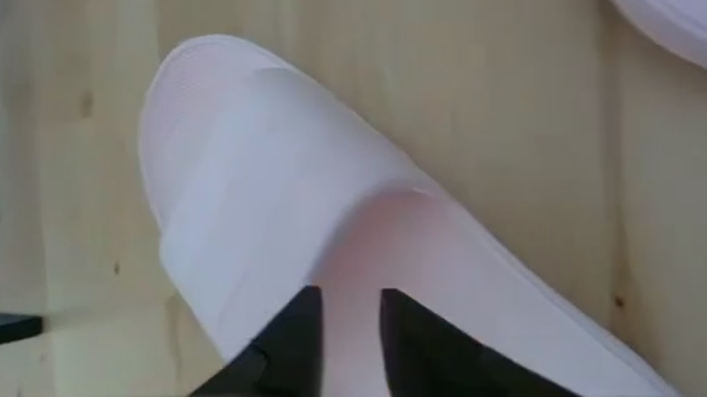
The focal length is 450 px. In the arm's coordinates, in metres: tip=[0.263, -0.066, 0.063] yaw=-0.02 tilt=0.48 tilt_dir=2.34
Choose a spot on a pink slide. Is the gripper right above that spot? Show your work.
Pink slide: at (294, 203)
Going straight down, the gripper lands at: (405, 280)
Error right in the picture ≈ -0.031 m
Error up in the picture ≈ 0.028 m
Picture right, in the arm's axes = (cos(yaw), sin(yaw)) = (cos(-0.02), sin(-0.02)) = (1.000, -0.020)
Picture up, in the arm's axes = (-sin(yaw), cos(yaw)) = (0.020, 1.000)
Move = error right × picture right + error up × picture up = -0.031 × (1.000, -0.020) + 0.028 × (0.020, 1.000) = (-0.030, 0.029) m
Goal = tip + move = (0.263, -0.066) + (-0.030, 0.029) = (0.233, -0.037) m
Length of the move = √((-0.030)² + 0.029²) = 0.042 m
Lined up (within 0.02 m)? 0.042 ≥ 0.02, so no
